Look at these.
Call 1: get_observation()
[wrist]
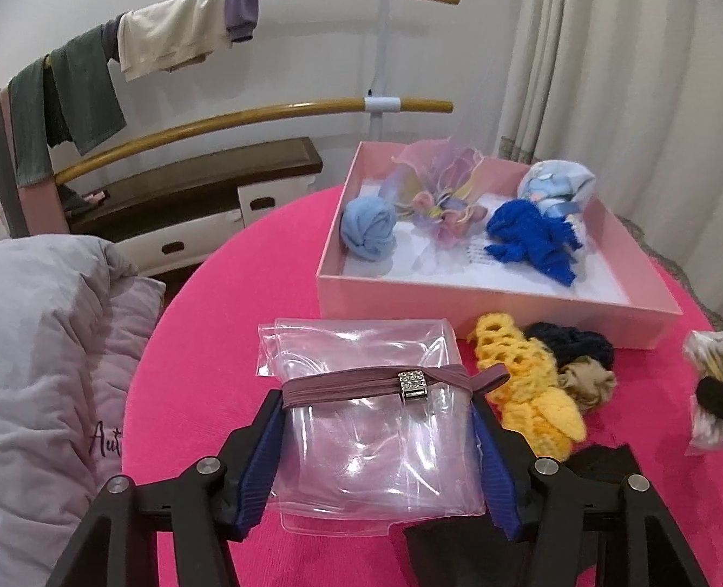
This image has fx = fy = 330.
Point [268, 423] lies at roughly 8.8 cm from the camera.
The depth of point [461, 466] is 9.1 cm.
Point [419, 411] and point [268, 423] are 4.6 cm apart.
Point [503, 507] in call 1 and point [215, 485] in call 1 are 6.9 cm apart.
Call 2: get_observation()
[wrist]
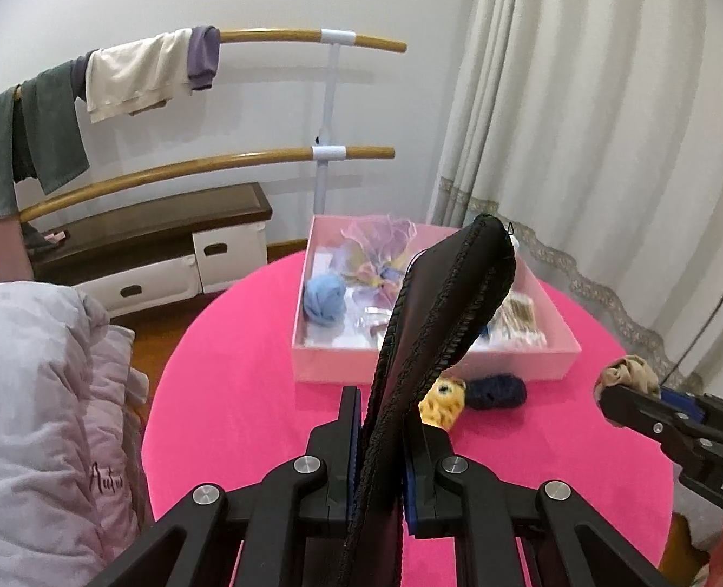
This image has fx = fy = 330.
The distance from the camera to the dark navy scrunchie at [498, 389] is 31.2 cm.
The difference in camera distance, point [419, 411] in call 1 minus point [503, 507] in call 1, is 3.6 cm.
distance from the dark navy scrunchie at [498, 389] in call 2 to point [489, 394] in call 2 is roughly 1.2 cm
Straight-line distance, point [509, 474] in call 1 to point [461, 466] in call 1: 2.7 cm.
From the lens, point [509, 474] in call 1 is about 6.6 cm away.
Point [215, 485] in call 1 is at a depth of 6.3 cm.
